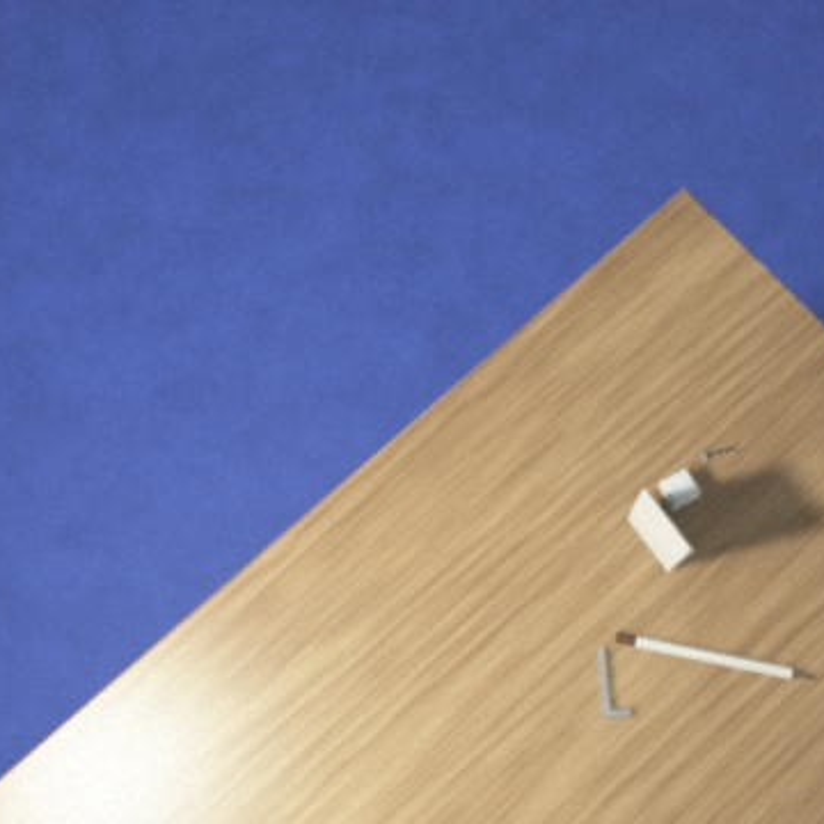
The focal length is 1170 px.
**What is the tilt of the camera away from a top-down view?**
16 deg

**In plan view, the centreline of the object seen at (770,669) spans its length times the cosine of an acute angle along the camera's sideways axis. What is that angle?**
13 deg

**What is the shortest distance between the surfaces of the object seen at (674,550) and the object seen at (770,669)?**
0.049 m

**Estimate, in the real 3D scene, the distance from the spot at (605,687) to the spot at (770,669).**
0.115 m

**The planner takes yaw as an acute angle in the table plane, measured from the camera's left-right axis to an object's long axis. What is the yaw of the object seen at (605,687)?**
87 deg

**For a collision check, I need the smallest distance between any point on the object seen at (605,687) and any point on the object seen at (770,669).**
0.008 m

